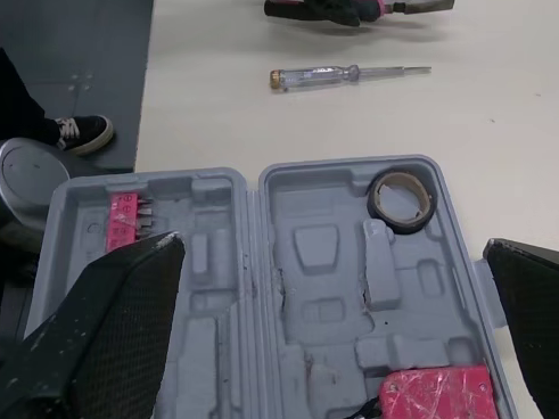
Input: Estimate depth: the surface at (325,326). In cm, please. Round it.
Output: 24 centimetres from the camera.
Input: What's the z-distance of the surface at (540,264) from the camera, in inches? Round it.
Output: Depth: 3 inches.
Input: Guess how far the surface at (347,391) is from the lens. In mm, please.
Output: That's 225 millimetres.
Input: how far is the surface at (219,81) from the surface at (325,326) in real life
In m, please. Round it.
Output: Roughly 0.21 metres.
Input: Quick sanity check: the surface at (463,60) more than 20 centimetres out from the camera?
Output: Yes
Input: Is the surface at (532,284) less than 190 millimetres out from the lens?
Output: Yes
